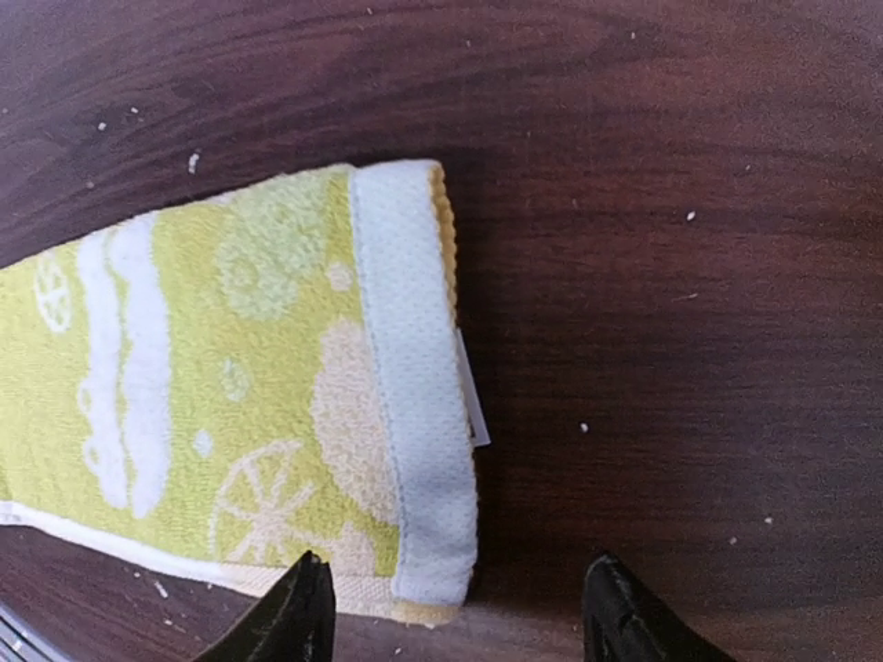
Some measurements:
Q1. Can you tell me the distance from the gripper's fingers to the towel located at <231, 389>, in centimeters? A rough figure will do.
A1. 7 cm.

